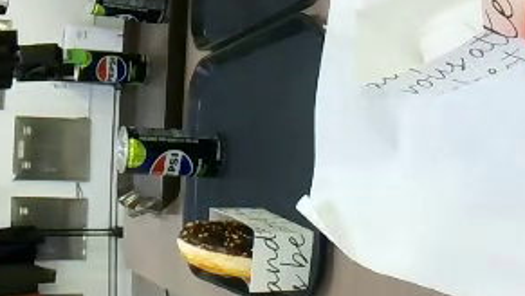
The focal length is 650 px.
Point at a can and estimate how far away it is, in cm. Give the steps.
Pixel: (147, 150)
Opposite edges: (167, 174), (169, 131)
Span in pixels = √((169 − 167)² + (174 − 131)²) = 43 px
True span ≈ 4.9 cm
Depth = focal length × true span / span in pixels = 650 × 4.9 / 43 = 74.1 cm
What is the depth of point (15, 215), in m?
3.48
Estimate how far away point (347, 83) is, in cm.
42.6
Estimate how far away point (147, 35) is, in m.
1.05
